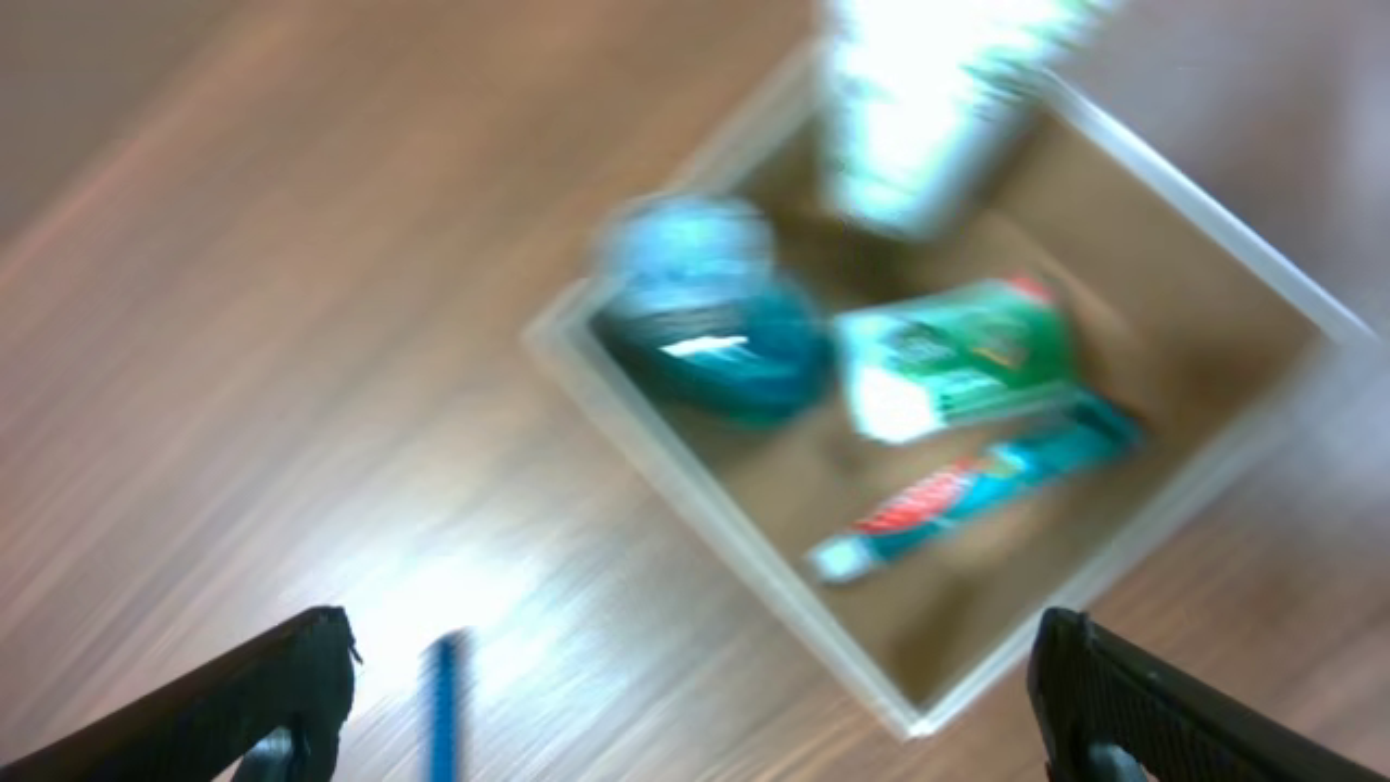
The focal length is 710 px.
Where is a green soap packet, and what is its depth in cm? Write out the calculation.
Location: (958, 357)
Edges: (846, 384), (1068, 332)
Apparent span = √((1068 − 846)² + (384 − 332)²) = 228 px
Real span ≈ 9.8 cm
Distance = focal length × real span ÷ apparent span = 710 × 9.8 ÷ 228 = 30.5 cm
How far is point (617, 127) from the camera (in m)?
0.381
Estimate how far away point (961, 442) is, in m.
0.325
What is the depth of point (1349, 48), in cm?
31.9
